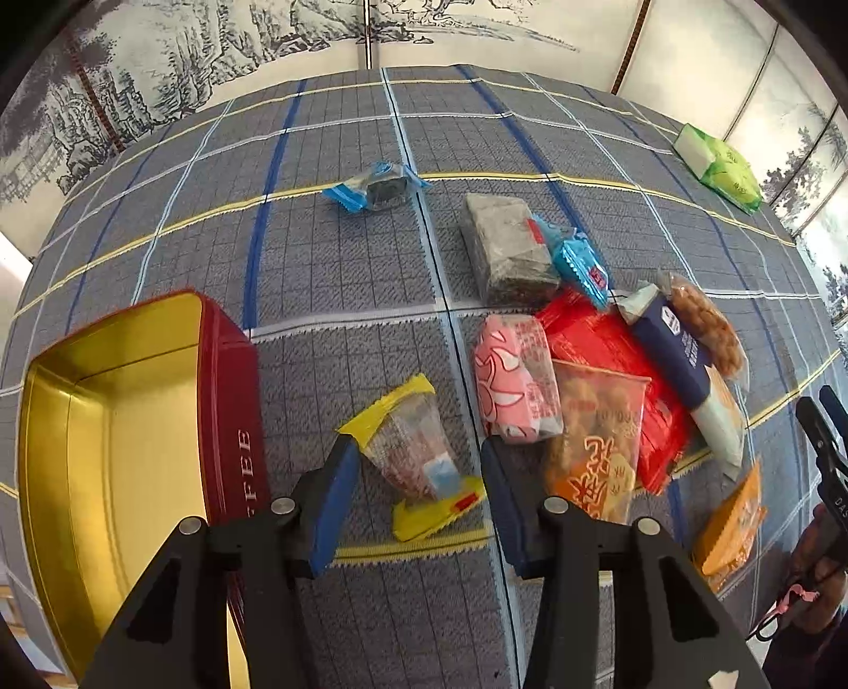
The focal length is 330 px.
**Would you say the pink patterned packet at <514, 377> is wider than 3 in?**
no

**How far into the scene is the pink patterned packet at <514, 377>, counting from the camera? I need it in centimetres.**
11.8 cm

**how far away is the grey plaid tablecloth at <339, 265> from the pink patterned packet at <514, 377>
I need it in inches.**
4.4 in

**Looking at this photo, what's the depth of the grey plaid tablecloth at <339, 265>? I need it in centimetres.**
17.0 cm

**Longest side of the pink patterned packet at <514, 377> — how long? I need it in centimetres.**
5.0 cm

